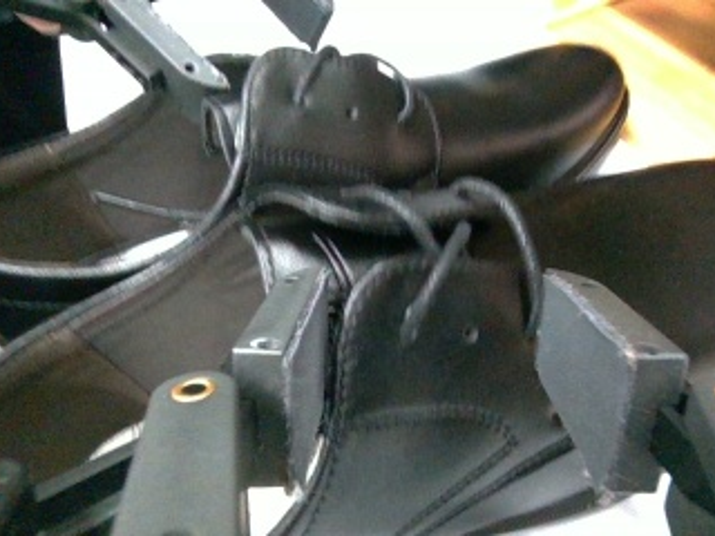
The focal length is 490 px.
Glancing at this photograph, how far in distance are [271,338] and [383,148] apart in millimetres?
96

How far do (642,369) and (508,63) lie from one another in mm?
182

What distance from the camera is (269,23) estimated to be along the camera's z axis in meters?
0.38

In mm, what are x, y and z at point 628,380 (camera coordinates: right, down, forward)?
(39, 16, 67)

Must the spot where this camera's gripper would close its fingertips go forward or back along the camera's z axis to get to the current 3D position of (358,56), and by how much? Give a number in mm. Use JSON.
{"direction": "forward", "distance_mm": 42}

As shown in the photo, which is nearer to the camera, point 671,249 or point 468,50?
point 671,249

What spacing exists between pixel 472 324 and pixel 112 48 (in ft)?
0.46

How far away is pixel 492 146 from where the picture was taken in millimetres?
184

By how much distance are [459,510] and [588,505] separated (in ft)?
0.17

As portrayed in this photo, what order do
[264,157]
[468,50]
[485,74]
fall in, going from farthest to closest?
[468,50] → [485,74] → [264,157]

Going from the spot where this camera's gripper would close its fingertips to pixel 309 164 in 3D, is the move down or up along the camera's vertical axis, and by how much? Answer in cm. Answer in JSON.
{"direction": "up", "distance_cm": 3.6}

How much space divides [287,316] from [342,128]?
0.08m

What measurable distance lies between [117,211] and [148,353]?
60mm

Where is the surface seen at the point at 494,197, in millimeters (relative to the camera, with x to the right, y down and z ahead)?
(37, -19, 127)

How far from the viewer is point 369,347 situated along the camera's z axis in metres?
0.09

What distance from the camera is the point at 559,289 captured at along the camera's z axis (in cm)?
8.9

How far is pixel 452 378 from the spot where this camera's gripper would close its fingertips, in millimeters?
21

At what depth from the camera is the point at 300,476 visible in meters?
0.08

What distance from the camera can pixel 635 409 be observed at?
68 millimetres

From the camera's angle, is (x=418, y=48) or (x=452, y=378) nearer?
(x=452, y=378)

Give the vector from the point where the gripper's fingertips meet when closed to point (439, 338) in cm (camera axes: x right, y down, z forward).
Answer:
(0.4, 1.0, 0.1)

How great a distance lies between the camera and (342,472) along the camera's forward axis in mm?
106

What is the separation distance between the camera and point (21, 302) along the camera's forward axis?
13.8 cm

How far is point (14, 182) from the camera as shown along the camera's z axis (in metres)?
0.16

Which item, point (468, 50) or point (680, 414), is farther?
point (468, 50)

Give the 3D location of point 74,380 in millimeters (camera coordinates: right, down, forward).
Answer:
(-78, 31, 138)

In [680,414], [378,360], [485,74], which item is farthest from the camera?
[485,74]
